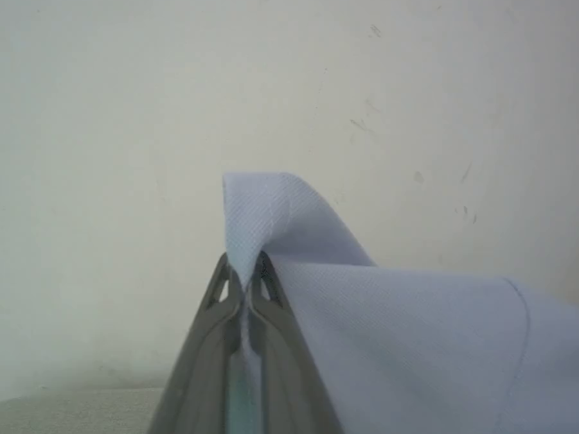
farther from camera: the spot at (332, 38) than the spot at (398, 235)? nope
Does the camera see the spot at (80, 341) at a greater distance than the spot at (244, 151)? yep
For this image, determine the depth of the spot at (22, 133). 33.7 centimeters
